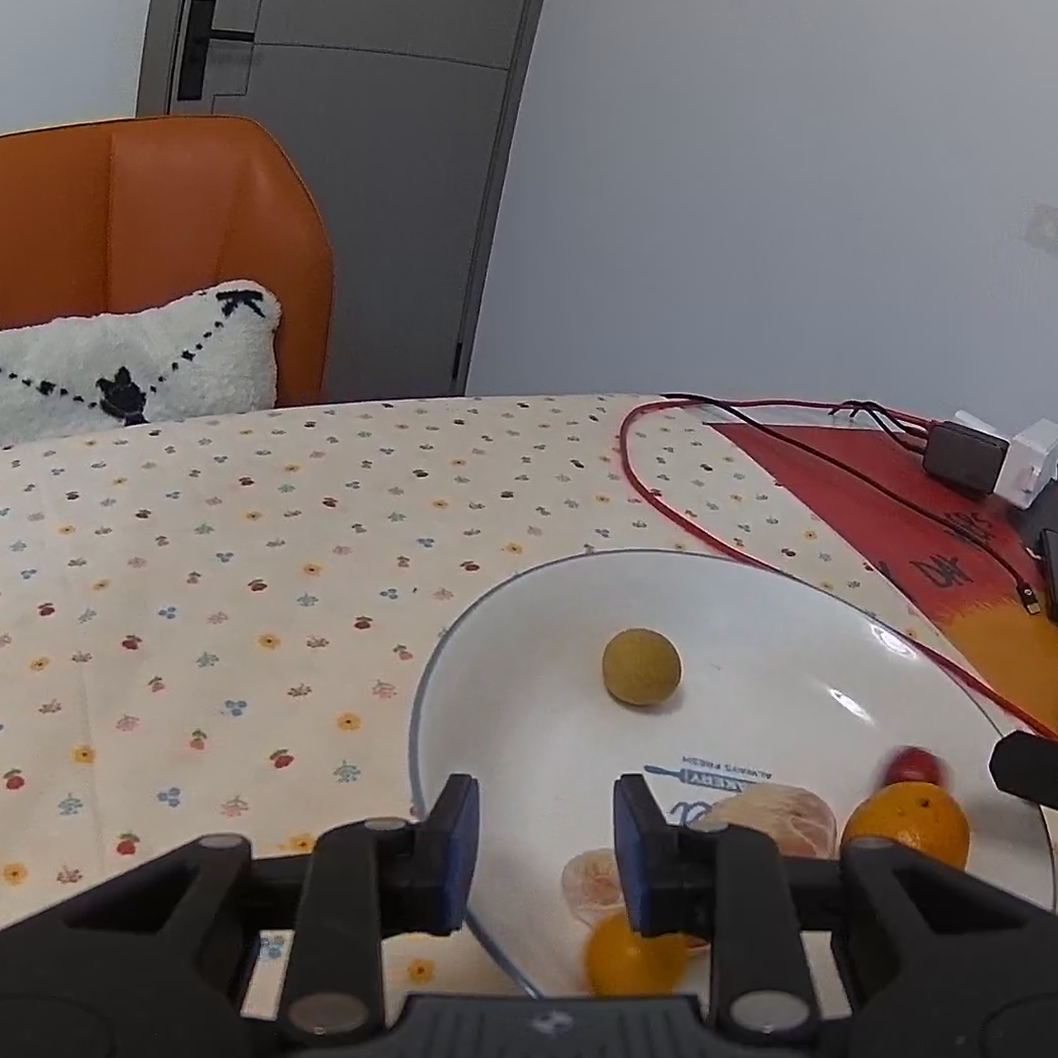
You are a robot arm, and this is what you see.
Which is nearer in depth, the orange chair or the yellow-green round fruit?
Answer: The yellow-green round fruit
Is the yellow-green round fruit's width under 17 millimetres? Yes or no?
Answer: No
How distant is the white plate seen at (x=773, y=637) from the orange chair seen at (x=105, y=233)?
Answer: About 767 millimetres
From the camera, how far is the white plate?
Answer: About 283 millimetres
